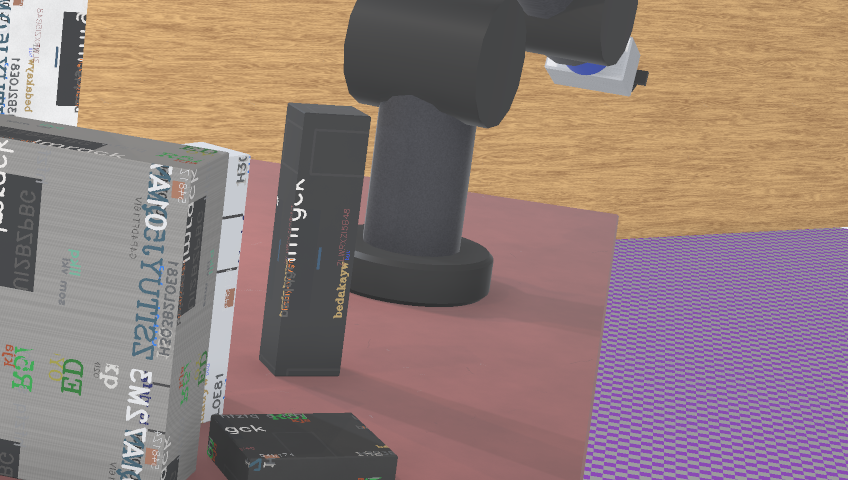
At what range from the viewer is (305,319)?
1285 millimetres

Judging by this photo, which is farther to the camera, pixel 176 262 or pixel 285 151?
pixel 285 151

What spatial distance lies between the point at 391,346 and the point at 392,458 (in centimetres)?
30.8

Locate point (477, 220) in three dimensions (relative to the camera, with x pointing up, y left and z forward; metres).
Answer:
(0.019, -0.052, 1.854)

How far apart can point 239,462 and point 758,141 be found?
4.335m

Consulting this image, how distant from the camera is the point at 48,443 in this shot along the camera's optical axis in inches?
40.94

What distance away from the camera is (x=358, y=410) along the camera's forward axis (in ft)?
4.069

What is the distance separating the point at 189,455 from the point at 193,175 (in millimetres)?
177

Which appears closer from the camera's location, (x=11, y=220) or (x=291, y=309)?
(x=11, y=220)

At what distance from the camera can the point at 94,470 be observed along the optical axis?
3.403 ft

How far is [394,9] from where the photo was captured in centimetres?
149.6

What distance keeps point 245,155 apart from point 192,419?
174 millimetres

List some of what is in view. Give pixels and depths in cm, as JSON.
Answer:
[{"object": "box", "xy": [314, 239], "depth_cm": 127.2}]

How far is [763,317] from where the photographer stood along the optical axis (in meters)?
4.399

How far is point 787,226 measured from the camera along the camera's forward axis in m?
5.428

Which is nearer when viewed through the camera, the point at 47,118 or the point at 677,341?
the point at 47,118

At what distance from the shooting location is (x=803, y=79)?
5.306 meters

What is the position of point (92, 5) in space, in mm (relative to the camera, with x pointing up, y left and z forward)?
(484, 684, 3907)
